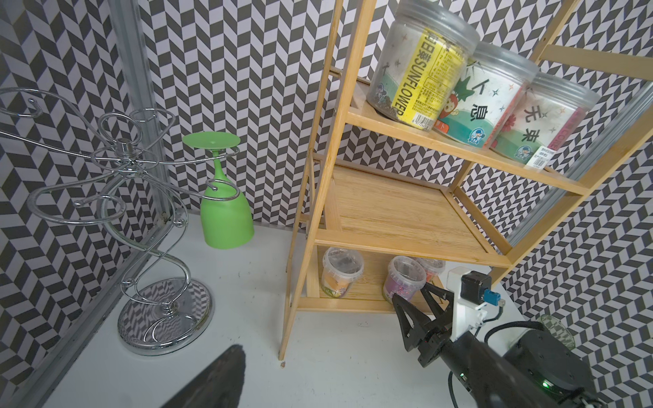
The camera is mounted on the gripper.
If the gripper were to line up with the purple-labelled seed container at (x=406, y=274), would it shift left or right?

From what I can see, right.

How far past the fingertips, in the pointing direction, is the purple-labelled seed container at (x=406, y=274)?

28 centimeters in the pointing direction.

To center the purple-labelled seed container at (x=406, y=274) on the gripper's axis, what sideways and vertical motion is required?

The gripper should go 12 centimeters to the right and 20 centimeters down.

